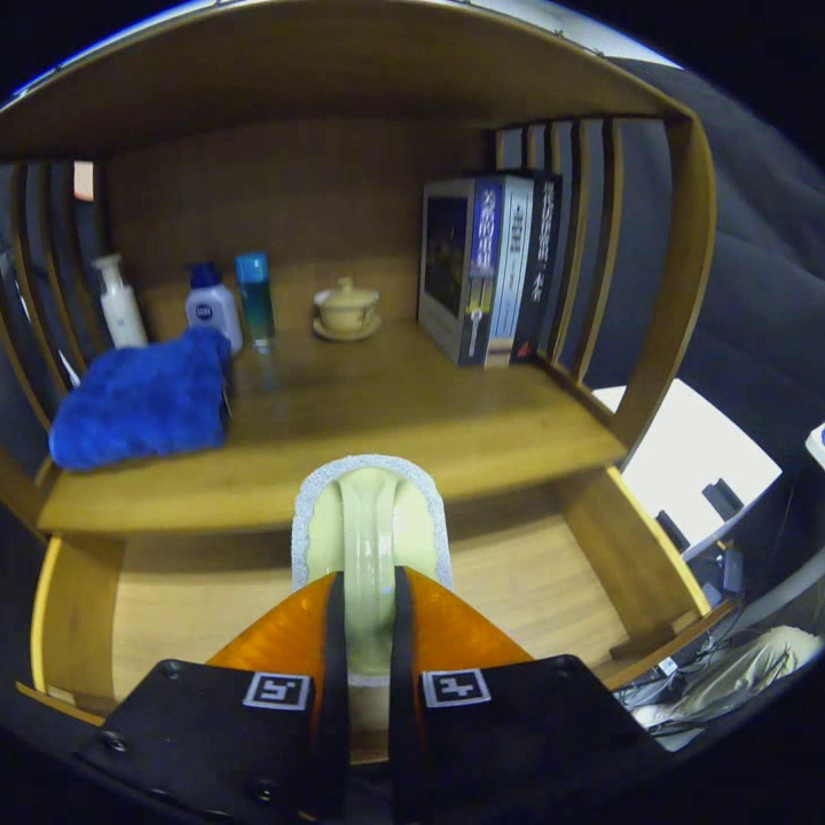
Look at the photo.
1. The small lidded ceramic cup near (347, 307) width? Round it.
Just about 8 cm.
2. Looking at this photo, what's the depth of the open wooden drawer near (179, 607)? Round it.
26 cm from the camera.
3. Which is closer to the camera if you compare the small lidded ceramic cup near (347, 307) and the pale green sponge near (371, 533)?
The pale green sponge, it seems.
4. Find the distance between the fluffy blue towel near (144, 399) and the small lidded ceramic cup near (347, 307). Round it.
It comes to 26 cm.
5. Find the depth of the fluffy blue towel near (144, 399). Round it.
Maybe 27 cm.
